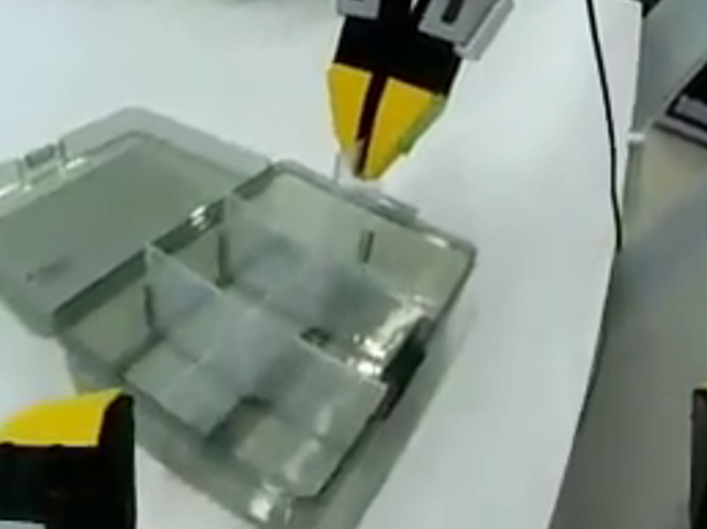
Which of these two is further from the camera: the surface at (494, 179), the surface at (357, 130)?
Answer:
the surface at (494, 179)
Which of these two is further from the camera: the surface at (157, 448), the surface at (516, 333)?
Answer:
the surface at (516, 333)
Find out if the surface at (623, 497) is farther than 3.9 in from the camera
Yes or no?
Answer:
yes
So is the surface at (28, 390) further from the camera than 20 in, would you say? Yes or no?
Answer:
no
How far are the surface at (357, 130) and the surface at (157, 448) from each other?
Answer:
6.1 in
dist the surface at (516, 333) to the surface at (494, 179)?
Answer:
6.5 in
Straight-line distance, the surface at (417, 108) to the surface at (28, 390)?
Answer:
8.0 in
